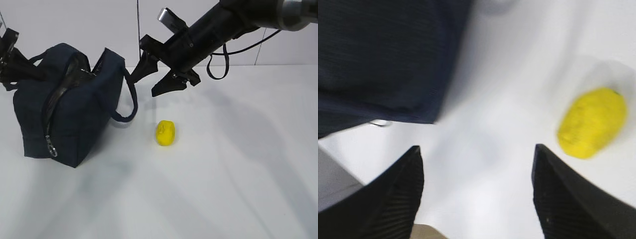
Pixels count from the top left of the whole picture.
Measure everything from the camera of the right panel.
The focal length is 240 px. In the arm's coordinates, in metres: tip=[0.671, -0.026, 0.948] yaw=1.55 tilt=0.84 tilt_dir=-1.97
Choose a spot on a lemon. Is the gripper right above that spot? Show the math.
Lemon: pixel (591, 121)
Going straight down, the gripper lands at: (584, 123)
Error right in the image ≈ 0.007 m
Error up in the image ≈ 0.002 m
Image right, in the arm's axes = (cos(yaw), sin(yaw)) = (cos(1.55), sin(1.55)) = (0.021, 1.000)
Image up, in the arm's axes = (-sin(yaw), cos(yaw)) = (-1.000, 0.021)
Move = error right × image right + error up × image up = 0.007 × (0.021, 1.000) + 0.002 × (-1.000, 0.021) = (-0.002, 0.007) m
New position = tip + move = (0.671, -0.026) + (-0.002, 0.007) = (0.669, -0.019) m
Length of the move = √((-0.002)² + 0.007²) = 0.007 m
Lined up (within 0.02 m)? 0.007 < 0.02, so yes
